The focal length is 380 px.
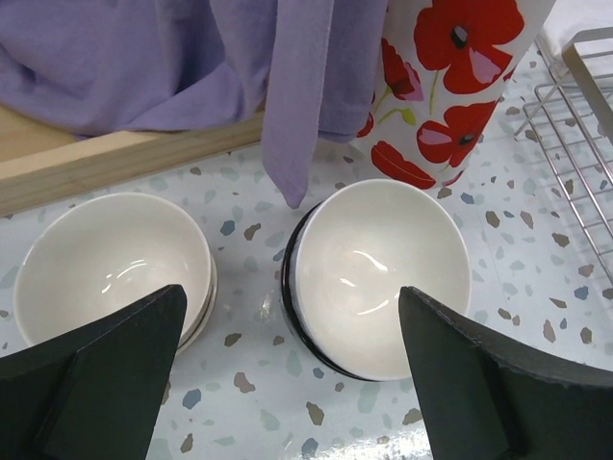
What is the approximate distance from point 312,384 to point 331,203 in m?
0.167

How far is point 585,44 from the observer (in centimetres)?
45.8

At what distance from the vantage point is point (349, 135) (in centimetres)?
27.0

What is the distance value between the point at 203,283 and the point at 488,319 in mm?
263

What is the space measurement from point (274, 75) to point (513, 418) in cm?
17.2

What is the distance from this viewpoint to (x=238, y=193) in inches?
14.04

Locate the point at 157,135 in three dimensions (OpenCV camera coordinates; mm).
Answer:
(-122, -78, 308)

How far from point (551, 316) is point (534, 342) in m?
0.034

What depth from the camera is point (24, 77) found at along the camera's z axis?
0.345 meters

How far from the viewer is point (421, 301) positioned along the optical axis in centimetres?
12.1

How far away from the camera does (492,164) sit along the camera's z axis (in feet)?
1.337

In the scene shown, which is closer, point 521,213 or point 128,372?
point 128,372

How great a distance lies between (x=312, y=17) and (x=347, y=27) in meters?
0.061

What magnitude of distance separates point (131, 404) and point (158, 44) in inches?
10.83

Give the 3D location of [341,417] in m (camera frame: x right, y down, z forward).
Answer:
(0.028, 0.152, 0.300)

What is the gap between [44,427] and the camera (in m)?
0.070

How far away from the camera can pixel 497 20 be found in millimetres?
168

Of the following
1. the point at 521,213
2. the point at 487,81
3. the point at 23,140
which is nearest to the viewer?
the point at 487,81

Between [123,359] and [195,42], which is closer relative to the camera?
[123,359]

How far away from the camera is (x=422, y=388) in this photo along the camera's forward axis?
0.383 feet

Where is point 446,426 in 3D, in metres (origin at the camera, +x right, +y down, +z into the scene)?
(0.037, 0.052, 0.097)

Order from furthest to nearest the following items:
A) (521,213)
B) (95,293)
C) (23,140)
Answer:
(521,213) > (23,140) > (95,293)

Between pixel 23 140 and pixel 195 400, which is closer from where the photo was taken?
pixel 195 400
